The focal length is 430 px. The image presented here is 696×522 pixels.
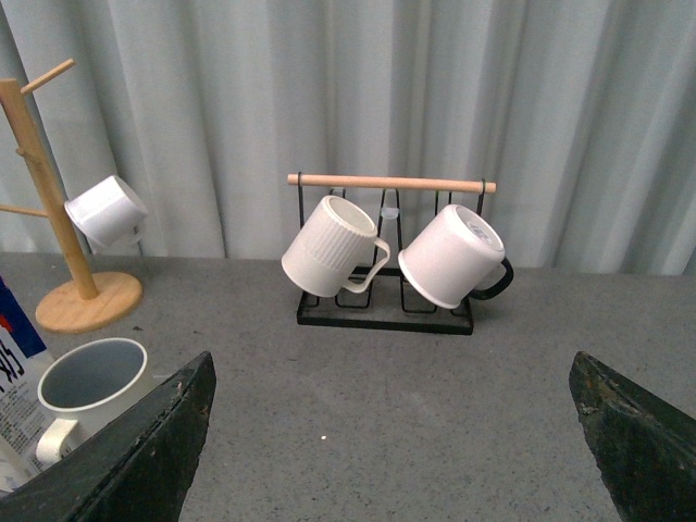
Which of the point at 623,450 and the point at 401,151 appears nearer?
the point at 623,450

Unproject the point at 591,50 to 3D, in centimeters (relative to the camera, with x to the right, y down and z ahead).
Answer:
(30.1, -26.8, 53.3)

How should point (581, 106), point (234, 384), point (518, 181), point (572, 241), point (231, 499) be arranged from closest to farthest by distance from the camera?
1. point (231, 499)
2. point (234, 384)
3. point (581, 106)
4. point (518, 181)
5. point (572, 241)

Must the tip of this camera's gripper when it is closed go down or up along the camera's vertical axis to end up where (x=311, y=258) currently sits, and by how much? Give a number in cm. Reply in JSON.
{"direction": "up", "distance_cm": 3.2}

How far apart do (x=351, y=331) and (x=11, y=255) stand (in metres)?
0.608

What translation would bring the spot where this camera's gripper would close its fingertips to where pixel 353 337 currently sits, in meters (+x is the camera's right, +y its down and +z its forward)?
(-0.001, 0.066, 0.439)

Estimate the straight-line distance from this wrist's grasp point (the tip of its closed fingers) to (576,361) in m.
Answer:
0.044

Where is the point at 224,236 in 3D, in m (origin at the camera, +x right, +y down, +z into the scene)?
(-0.203, -0.049, 0.709)

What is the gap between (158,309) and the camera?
23.27 inches

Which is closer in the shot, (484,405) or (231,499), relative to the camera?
(231,499)

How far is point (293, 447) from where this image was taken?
1.322ft

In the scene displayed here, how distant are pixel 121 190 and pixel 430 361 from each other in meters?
0.427

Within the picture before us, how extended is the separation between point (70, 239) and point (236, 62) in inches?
12.22

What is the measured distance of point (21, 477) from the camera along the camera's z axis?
317 mm

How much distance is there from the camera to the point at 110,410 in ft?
1.100

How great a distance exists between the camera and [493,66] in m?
0.554

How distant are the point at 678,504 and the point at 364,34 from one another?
0.576 metres

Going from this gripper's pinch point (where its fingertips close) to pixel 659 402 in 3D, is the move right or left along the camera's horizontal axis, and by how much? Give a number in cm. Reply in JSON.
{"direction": "right", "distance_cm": 4.9}

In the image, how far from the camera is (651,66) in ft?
1.796

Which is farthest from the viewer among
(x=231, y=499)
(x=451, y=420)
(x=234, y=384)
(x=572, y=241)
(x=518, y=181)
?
(x=572, y=241)

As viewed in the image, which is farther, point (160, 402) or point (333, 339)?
point (333, 339)

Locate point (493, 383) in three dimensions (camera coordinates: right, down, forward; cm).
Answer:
(15.8, 12.8, 47.2)

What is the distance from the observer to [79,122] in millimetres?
592

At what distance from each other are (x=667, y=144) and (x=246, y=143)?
1.909 ft

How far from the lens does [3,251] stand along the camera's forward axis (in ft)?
2.400

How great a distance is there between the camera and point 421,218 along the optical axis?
1.951 feet

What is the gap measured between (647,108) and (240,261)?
61.7cm
